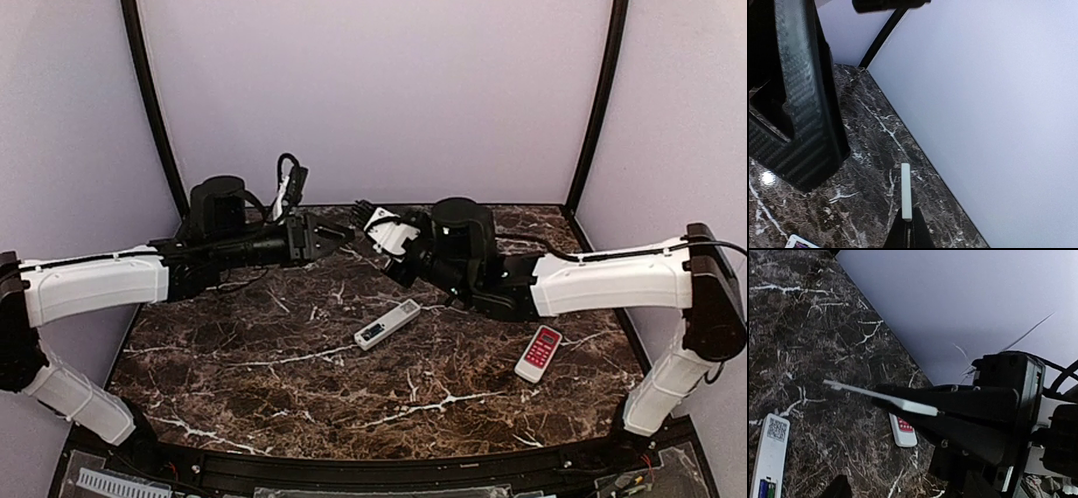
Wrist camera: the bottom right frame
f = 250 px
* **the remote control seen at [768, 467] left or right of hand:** left
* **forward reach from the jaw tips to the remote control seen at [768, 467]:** 116mm
